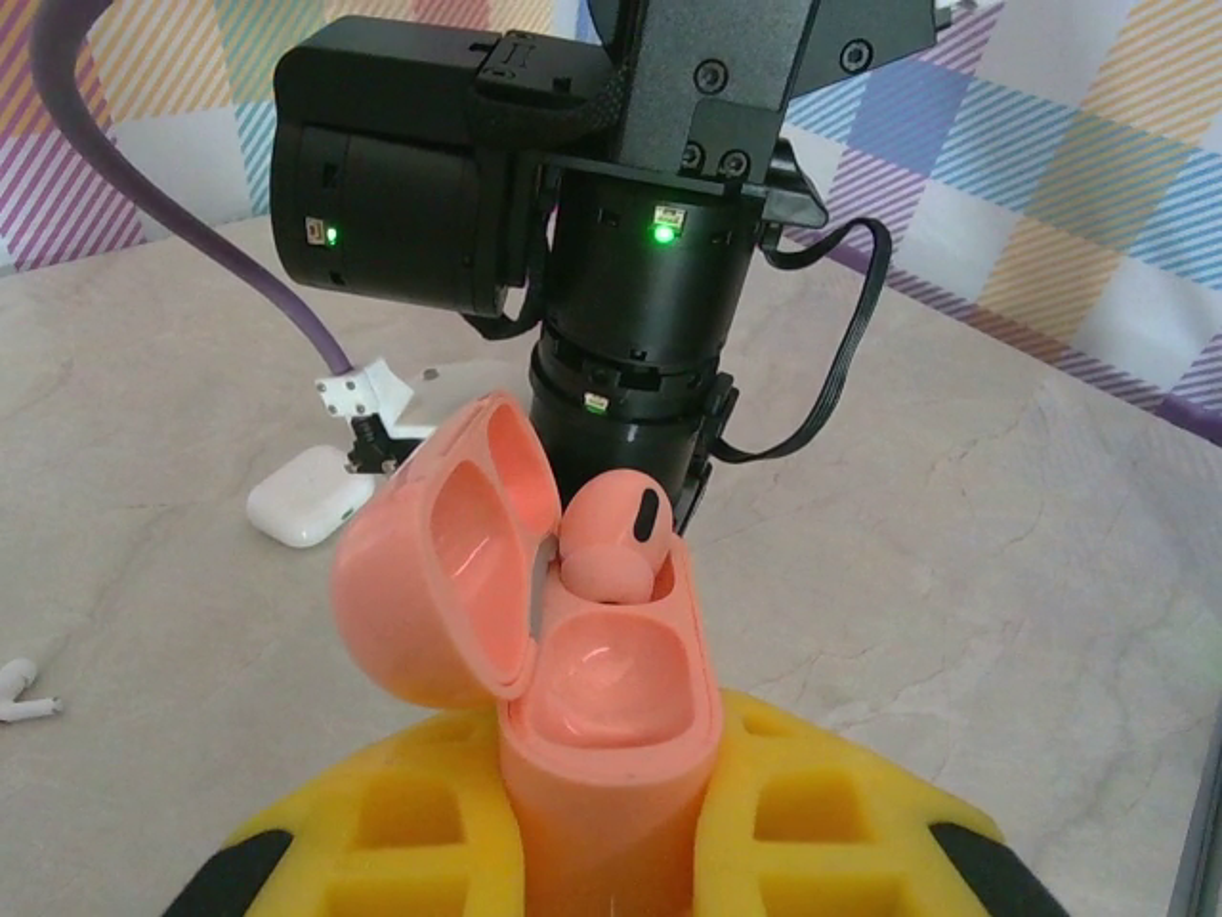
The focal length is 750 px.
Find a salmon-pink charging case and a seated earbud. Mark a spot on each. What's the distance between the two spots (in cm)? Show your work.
Salmon-pink charging case: pixel (608, 717), depth ≈ 7.2 cm
Seated earbud: pixel (615, 541), depth ≈ 9.3 cm
Gap in the image plane ≈ 1.5 cm
Depth gap = 9.3 − 7.2 = 2.1 cm
Straight-line distance = √(gap in the image plane² + depth gap²) = √(1.5² + 2.1²) = 2.6 cm
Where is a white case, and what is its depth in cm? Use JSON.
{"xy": [310, 509], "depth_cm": 36.2}
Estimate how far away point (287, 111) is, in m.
0.180
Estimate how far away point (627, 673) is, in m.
0.079
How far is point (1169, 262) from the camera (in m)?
0.595
